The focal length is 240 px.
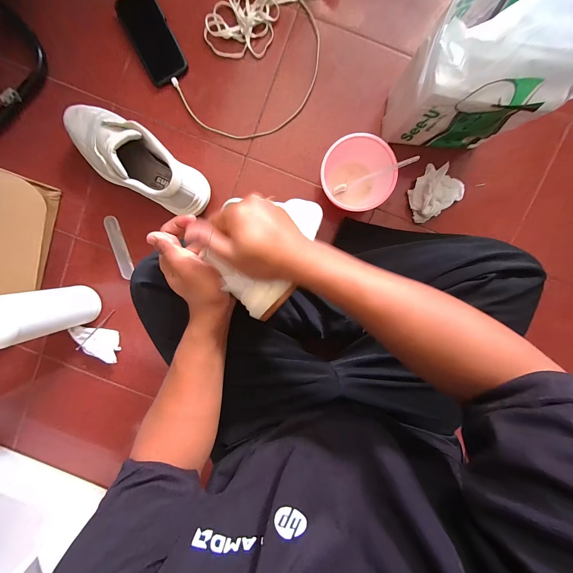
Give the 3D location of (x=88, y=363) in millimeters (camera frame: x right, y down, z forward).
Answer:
(-470, 183, 577)

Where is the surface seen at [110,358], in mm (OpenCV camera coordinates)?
(-400, 164, 554)

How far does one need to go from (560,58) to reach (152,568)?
690mm

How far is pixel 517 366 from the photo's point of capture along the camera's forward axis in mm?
182

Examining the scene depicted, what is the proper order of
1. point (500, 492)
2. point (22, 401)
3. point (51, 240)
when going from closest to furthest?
point (500, 492) → point (51, 240) → point (22, 401)

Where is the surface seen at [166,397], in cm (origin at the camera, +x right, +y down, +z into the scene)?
(-14.2, 13.1, 28.9)

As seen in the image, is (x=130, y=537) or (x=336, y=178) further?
(x=336, y=178)

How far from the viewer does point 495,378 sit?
0.611 feet

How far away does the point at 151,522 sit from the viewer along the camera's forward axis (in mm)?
216

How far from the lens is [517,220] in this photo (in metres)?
0.525

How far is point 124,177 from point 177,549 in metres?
0.511

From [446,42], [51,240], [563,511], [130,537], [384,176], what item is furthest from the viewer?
[51,240]

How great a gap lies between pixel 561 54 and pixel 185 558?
0.674 meters

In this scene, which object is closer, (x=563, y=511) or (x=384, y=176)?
(x=563, y=511)

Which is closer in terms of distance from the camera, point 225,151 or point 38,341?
point 225,151

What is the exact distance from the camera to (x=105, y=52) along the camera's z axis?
0.497 metres

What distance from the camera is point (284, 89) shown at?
1.662 ft

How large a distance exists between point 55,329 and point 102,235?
210mm

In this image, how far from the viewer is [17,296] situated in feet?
1.441

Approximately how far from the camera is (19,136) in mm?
523

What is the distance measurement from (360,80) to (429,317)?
52.3 cm

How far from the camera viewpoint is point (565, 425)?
15.4 cm

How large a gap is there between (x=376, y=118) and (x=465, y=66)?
200 mm
